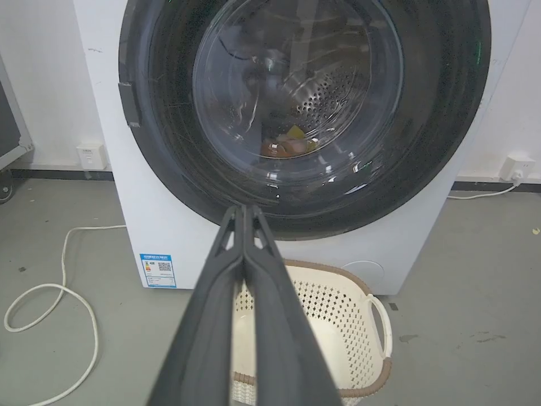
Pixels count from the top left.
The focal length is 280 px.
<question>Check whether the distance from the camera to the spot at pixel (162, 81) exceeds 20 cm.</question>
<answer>Yes.</answer>
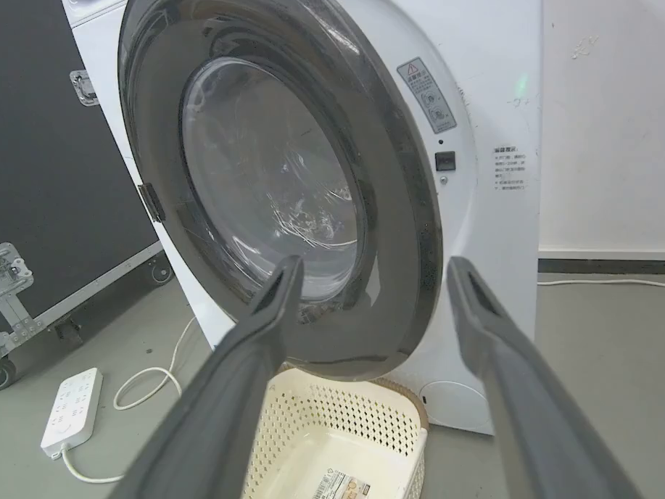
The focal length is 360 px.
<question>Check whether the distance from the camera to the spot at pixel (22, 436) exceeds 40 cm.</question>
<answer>Yes.</answer>
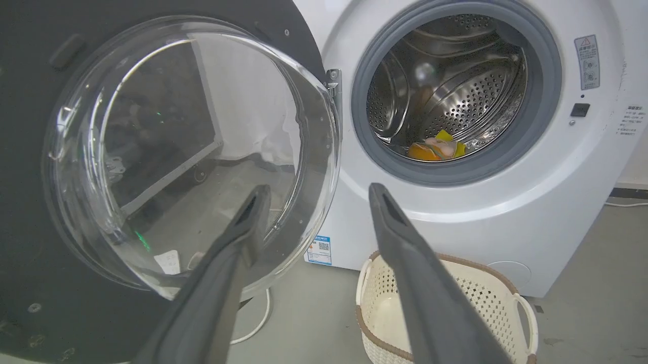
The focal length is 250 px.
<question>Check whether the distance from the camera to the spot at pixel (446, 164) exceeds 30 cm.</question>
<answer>Yes.</answer>
